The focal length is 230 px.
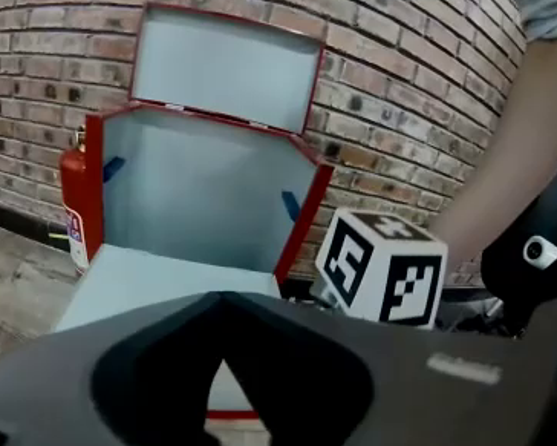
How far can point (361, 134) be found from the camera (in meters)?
0.529

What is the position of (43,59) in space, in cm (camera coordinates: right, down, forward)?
(-51.0, -36.1, 25.9)

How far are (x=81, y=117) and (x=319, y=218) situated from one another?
658 millimetres

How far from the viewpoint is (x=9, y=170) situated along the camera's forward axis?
0.376 m

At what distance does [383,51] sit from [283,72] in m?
0.241

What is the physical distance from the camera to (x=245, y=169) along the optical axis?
0.467 metres

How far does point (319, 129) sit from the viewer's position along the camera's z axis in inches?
19.80

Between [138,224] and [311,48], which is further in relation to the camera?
[138,224]

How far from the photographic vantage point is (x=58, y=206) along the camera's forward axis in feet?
1.557

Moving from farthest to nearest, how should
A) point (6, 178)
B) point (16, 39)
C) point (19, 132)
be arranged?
point (6, 178)
point (19, 132)
point (16, 39)

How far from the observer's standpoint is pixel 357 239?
178 millimetres

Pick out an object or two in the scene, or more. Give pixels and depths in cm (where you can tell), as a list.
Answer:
- door (164, 276)
- open box (195, 192): 47.4 cm

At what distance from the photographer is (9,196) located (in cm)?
41.8

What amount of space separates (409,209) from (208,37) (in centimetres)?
69.7

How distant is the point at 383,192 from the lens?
2.086 ft

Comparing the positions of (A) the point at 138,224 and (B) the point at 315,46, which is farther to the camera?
(A) the point at 138,224

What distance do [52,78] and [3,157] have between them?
0.329m

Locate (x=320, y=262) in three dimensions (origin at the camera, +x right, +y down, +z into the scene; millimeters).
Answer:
(40, 37, 225)
